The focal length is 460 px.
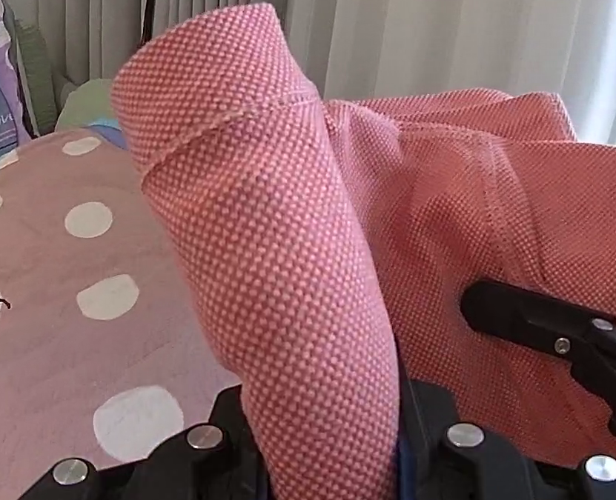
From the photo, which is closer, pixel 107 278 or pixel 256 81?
pixel 256 81

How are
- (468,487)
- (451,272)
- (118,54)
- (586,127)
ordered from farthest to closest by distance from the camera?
(118,54) > (586,127) > (451,272) > (468,487)

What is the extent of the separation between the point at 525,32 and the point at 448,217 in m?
0.764

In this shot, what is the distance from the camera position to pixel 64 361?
13.57 inches

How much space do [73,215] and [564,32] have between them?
83.9 centimetres

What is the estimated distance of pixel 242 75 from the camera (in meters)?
0.083

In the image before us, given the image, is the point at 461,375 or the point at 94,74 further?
the point at 94,74

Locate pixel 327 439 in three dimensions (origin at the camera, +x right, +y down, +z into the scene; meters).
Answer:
(0.003, 0.032, 0.073)

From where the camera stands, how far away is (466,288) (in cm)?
13.0

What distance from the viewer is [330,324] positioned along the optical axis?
0.076m

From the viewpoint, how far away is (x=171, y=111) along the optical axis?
0.264 feet

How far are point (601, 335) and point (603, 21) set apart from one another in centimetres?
78.5

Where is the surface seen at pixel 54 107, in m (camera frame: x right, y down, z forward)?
(-0.683, -0.371, 1.045)

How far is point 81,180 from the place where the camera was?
608 mm

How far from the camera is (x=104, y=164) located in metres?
0.641

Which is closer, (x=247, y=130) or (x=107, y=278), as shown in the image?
(x=247, y=130)

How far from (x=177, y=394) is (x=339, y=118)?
26.3 centimetres

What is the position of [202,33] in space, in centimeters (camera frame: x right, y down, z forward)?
(-2.2, -4.3, 8.2)

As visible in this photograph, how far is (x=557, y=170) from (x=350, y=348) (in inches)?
3.96

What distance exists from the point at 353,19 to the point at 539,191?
31.84 inches

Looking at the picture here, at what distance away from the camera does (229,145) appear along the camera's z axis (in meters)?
0.079

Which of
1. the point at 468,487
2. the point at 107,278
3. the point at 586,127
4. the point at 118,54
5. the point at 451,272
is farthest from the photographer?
the point at 118,54

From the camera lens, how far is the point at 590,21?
61.3cm
